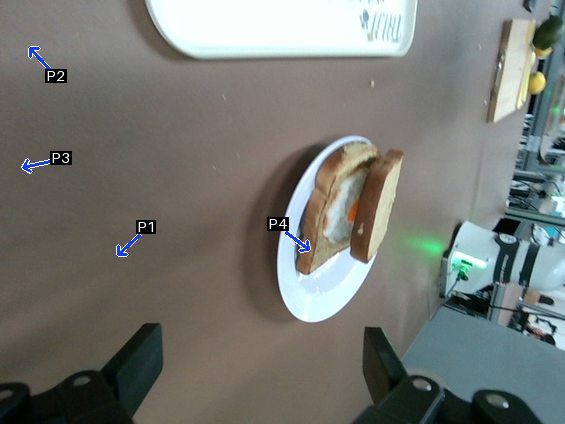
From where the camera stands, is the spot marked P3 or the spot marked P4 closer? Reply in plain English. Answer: Of the spot marked P4 and the spot marked P3, the one nearer the lens is the spot marked P3.
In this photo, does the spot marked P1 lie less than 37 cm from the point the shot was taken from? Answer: yes
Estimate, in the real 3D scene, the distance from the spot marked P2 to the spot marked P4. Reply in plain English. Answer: The spot marked P2 and the spot marked P4 are 28.0 cm apart.
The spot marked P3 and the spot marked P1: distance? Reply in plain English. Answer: The vector from the spot marked P3 to the spot marked P1 has a length of 8.0 cm.
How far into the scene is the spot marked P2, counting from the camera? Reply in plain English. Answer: From where the picture was taken, the spot marked P2 is about 17.8 cm away.
